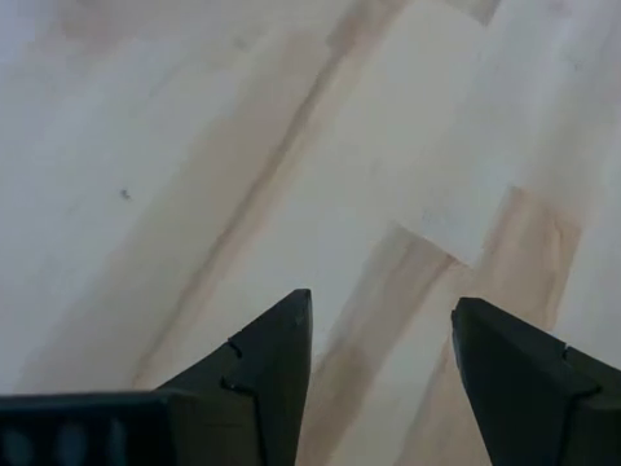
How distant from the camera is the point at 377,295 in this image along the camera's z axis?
0.558 ft

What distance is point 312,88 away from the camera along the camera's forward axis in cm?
19.3

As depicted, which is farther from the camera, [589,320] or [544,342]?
[589,320]

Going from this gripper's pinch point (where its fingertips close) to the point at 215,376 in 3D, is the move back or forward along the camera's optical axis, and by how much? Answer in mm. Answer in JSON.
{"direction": "back", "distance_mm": 44}

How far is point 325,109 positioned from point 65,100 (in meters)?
0.107

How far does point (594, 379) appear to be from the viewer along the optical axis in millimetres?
60

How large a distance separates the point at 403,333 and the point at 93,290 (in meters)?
0.118

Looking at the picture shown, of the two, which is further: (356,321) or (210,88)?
(210,88)

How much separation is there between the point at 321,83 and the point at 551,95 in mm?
124

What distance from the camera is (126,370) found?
6.01 inches

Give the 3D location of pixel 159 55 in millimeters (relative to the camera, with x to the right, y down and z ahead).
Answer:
(-65, -78, 189)

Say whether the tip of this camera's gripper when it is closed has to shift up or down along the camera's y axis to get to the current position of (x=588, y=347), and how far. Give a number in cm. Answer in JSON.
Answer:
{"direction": "down", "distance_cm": 3.1}

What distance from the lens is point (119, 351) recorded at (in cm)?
15.4

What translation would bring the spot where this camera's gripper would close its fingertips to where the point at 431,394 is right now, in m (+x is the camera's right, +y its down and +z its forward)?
(0.028, 0.044, 0.053)

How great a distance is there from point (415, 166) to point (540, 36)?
11.6cm

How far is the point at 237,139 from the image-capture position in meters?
0.182

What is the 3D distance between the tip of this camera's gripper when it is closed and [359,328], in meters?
0.060

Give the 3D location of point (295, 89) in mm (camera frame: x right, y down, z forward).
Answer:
(-6, -65, 192)

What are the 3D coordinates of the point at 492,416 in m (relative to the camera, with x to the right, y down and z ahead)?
(0.037, 0.037, 0.082)

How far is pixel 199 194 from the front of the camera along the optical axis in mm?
173

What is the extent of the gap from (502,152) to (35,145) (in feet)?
0.661

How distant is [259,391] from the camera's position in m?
0.060

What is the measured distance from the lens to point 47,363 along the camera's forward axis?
0.151 m

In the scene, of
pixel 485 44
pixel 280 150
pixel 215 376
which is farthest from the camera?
pixel 485 44

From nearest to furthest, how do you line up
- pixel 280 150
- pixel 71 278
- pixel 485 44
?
pixel 71 278, pixel 280 150, pixel 485 44

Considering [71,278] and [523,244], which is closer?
[71,278]

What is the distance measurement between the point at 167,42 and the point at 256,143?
0.202 ft
